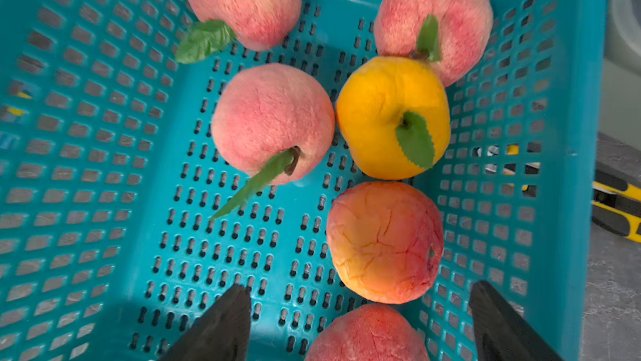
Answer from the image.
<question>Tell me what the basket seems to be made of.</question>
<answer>The basket seems to be made of plastic.</answer>
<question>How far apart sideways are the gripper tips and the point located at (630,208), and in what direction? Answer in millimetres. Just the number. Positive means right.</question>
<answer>214</answer>
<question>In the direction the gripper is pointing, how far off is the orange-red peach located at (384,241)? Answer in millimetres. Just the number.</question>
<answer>53</answer>
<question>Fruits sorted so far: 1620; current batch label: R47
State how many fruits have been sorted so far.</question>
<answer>So far, 1620 fruits have been sorted.</answer>
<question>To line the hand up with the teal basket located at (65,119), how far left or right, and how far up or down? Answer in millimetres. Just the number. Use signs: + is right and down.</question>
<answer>(-145, -36)</answer>
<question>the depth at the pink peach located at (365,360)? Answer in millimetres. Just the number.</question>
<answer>148</answer>
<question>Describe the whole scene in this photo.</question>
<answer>Several peach-like fruits in pink, yellow and orange-red sit in a teal basket with many small holes, and some of them have green leaves attached. Two dark gripper fingers reach in from the bottom edge. Outside the basket on the right, a yellow and black object lies on a grey surface.</answer>
